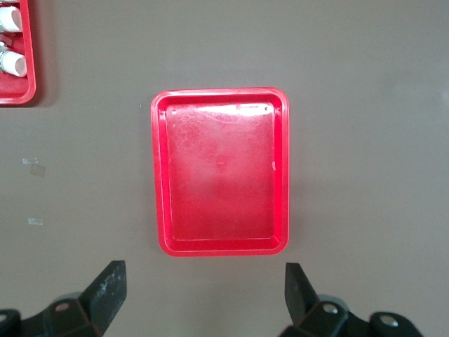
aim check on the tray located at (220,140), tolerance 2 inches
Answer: no
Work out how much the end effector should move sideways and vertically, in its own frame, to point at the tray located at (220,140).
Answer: Move 0.1 inches right and 2.9 inches up.
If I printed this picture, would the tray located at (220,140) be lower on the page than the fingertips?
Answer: No.
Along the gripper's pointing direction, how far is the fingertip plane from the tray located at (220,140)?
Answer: 16.0 inches ahead.
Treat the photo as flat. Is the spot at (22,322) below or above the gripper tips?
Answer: The spot at (22,322) appears below the gripper tips in the photo.
